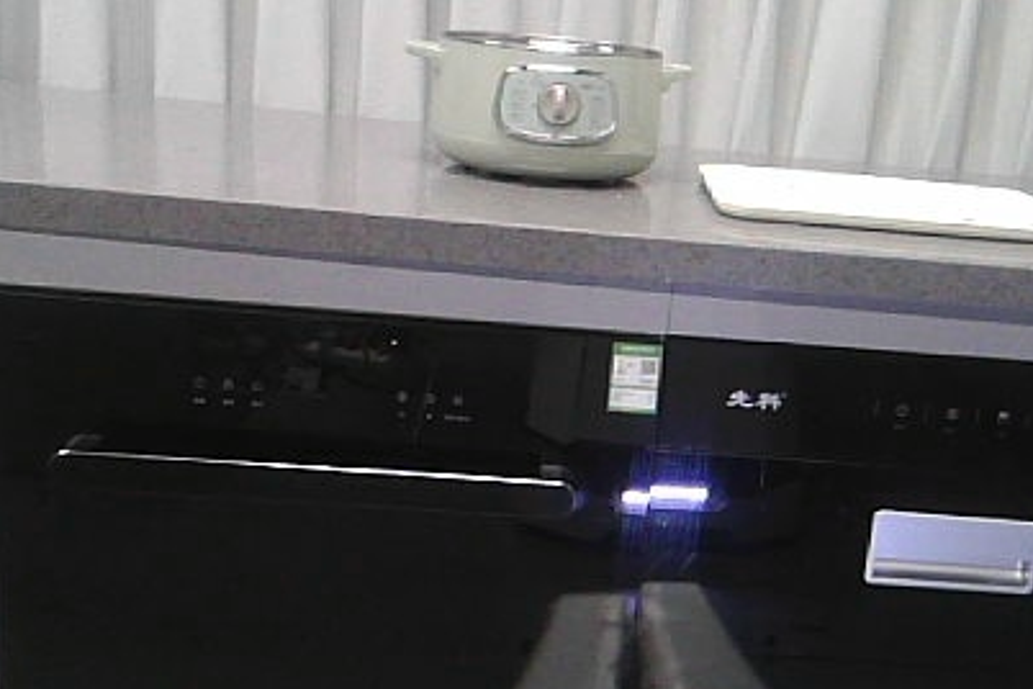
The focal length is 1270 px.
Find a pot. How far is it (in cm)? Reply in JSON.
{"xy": [528, 106], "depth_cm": 122.5}
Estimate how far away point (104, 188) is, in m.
1.063
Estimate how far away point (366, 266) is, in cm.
103.3
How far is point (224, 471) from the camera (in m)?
1.074
